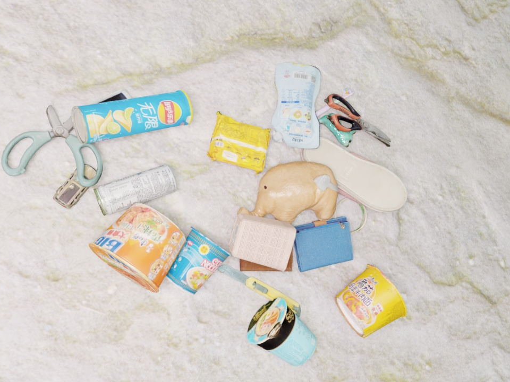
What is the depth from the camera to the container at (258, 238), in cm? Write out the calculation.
Edges: (231, 233), (292, 248)
Physical size parallel to the image plane ≈ 12.7 cm
Apparent size = sqrt((292 - 231)^2 + (248 - 233)^2) = 63 px
Focal length ≈ 490 px
Depth = focal length * physical size / apparent size = 490 * 12.7 / 63 = 98.8 cm
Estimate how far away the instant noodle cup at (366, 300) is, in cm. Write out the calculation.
Edges: (367, 264), (404, 316)
Physical size parallel to the image plane ≈ 14.3 cm
Apparent size = sqrt((404 - 367)^2 + (316 - 264)^2) = 64 px
Depth = focal length * physical size / apparent size = 490 * 14.3 / 64 = 109.5 cm
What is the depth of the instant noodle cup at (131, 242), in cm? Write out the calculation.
Edges: (89, 244), (159, 287)
Physical size parallel to the image plane ≈ 15.2 cm
Apparent size = sqrt((159 - 89)^2 + (287 - 244)^2) = 82 px
Depth = focal length * physical size / apparent size = 490 * 15.2 / 82 = 90.8 cm
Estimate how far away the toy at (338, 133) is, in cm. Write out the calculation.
Edges: (321, 116), (349, 145)
Physical size parallel to the image plane ≈ 9.2 cm
Apparent size = sqrt((349 - 321)^2 + (145 - 116)^2) = 40 px
Depth = focal length * physical size / apparent size = 490 * 9.2 / 40 = 112.7 cm
